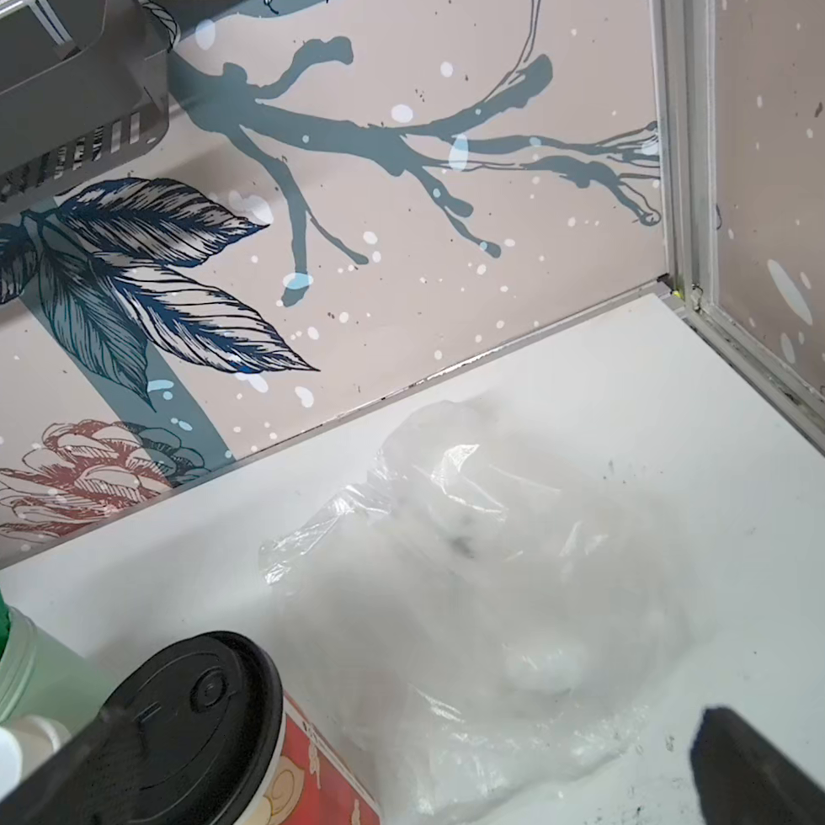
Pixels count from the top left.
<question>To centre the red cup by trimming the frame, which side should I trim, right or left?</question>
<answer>Right.</answer>
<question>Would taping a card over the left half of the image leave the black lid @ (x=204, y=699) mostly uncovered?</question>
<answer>No.</answer>
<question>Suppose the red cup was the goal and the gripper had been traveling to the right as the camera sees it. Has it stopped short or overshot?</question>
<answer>Overshot.</answer>
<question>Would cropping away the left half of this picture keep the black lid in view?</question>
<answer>No.</answer>
